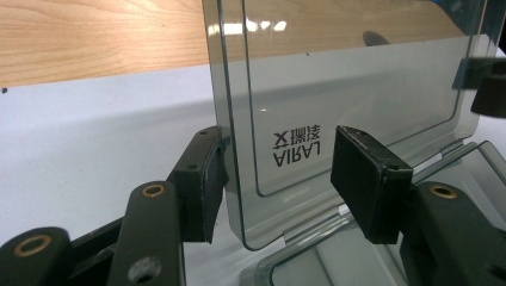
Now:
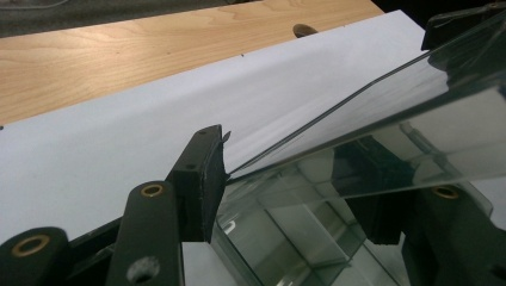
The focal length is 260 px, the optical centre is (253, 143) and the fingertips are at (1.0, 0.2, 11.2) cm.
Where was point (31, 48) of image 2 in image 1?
[68, 3]
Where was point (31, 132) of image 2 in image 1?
[40, 103]
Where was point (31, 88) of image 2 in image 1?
[56, 49]
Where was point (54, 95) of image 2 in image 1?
[80, 62]
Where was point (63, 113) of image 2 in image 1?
[84, 86]
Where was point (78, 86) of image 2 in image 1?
[110, 56]
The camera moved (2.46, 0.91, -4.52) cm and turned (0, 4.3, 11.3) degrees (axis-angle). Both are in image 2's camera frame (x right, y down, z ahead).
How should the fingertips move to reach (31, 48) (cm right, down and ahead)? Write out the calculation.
Match in image 1: (68, 3)
Lens distortion: small
Corrected for the turn = (68, 3) rotated by (0, -4.3, -11.3) degrees = (11, 38)
Parallax in x = 11 - 31 = -20 px
Pixels from centre = 11 - 253 = -242 px
Depth = (focal length * move right - pixels from centre * move ahead) / parallax = (260 * 2.46 - (-242) * (-4.52)) / (-20) = (639.6 - 1093.84) / (-20) = -454.24 / (-20) = 22.7 cm
Right of the camera: about -19.6 cm
Down from the camera: about -8.4 cm
From the fingertips = (right, down, depth) - fingertips = (-19.6, -8.4, 22.7) - (1.0, 0.2, 11.2) = (-20.6, -8.6, 11.5) cm
Would closing now pinch that exact spot? no
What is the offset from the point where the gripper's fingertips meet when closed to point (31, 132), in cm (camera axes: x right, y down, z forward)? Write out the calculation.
Match in image 1: (40, 103)
Lens distortion: small
Corrected for the turn = (40, 103) rotated by (0, -4.3, -11.3) degrees = (1, 148)
Parallax in x = 1 - 31 = -30 px
Pixels from centre = 1 - 253 = -252 px
Depth = (focal length * move right - pixels from centre * move ahead) / parallax = (260 * 2.46 - (-252) * (-4.52)) / (-30) = (639.6 - 1139.04) / (-30) = -499.44 / (-30) = 16.6 cm
Right of the camera = (x - centre x) * depth / focal length = (31 - 253) * 16.6 / 260 = -14.2 cm
Down from the camera = (y - centre y) * depth / focal length = (132 - 143) * 16.6 / 260 = -0.7 cm
From the fingertips = (right, down, depth) - fingertips = (-14.2, -0.7, 16.6) - (1.0, 0.2, 11.2) = (-15.2, -0.9, 5.4) cm
Would closing now pinch that exact spot? no
